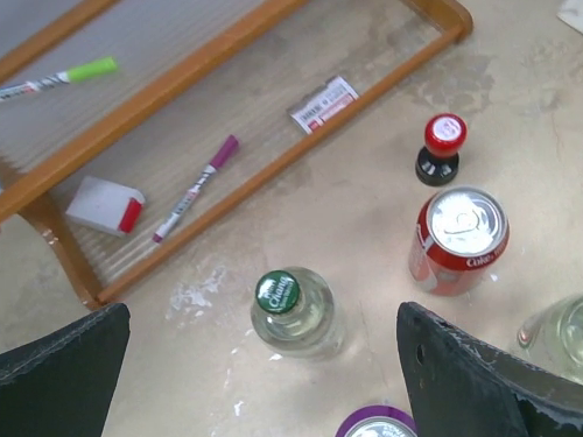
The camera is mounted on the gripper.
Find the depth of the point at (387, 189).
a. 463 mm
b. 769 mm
a
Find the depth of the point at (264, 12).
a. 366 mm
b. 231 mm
a
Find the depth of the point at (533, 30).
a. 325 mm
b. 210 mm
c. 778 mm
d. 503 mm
d
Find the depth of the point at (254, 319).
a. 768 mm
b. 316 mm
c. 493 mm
b
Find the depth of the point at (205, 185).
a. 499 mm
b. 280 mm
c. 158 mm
a
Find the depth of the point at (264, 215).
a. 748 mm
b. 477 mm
b
